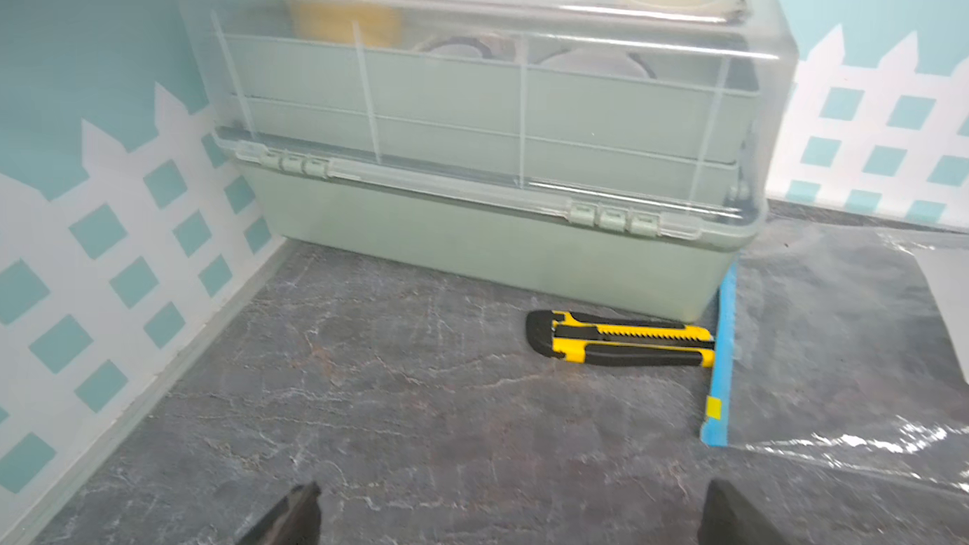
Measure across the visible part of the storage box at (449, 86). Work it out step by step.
Actual size ≈ 39.0 cm
Opposite edges: (190, 35), (770, 150)
Size in the image = sqrt((770 - 190)^2 + (150 - 35)^2) = 591 px
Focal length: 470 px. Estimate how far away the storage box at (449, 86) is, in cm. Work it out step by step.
Depth = focal length * actual size / size in the image = 470 * 39.0 / 591 = 31.0 cm
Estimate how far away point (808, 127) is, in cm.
48.8
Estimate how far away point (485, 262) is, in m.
0.38
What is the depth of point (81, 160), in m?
0.33
